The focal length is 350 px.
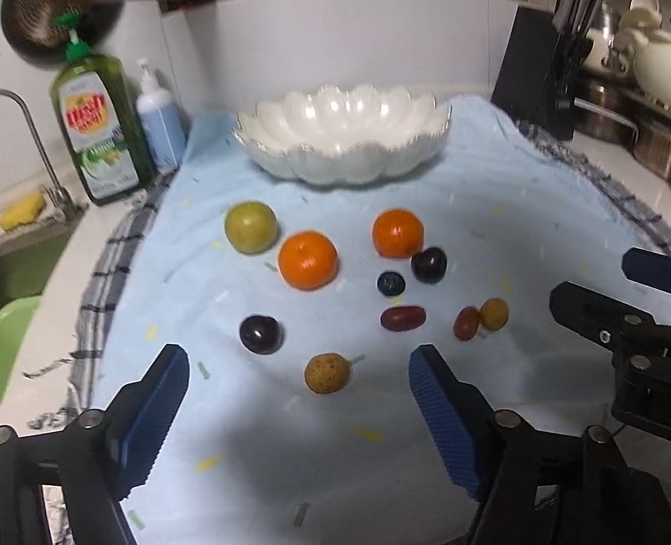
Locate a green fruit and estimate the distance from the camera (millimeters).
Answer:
(250, 226), 292 millimeters

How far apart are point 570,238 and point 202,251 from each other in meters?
0.366

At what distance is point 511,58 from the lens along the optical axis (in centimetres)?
48.0

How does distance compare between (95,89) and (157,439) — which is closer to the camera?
(157,439)

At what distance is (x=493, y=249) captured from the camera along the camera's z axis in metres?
0.295

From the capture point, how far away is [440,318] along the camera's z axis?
24.5 cm

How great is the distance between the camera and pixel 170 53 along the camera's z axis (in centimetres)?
41.7

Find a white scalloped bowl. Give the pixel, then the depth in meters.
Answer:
(344, 132), 0.504 meters

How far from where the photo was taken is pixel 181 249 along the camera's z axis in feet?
1.060

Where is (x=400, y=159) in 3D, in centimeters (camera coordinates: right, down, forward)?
(6.9, -11.5, 34.6)

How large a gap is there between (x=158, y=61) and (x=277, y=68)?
192 millimetres

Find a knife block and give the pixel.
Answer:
(539, 69)

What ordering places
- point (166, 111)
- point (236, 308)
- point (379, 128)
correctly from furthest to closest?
point (379, 128)
point (166, 111)
point (236, 308)

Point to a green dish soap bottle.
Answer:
(98,131)

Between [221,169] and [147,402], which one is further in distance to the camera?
[221,169]

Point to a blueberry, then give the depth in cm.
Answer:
(391, 283), 26.1 cm

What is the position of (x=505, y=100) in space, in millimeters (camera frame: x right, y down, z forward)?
(328, -314, 545)

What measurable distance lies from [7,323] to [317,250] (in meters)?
0.636

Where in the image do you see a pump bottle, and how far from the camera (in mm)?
(159,126), 425 mm

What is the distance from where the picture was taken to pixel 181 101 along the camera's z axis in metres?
0.475

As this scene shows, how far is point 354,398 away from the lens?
0.660 feet

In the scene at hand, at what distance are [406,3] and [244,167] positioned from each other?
1.322 feet

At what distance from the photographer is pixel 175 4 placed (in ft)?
1.264
